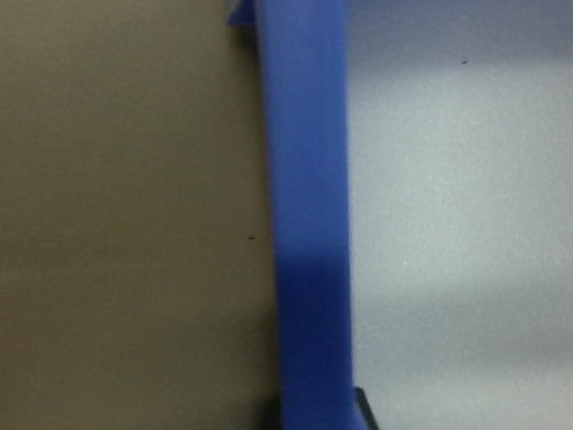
the point at (423, 320) distance from the point at (128, 377) (cm) ... 11
the point at (4, 295) range from camera (cm) ... 22
distance from camera to the point at (423, 320) (cm) ... 22
the point at (128, 377) camera depth (cm) ... 23
distance the point at (4, 295) to the point at (139, 152) (cm) ... 7
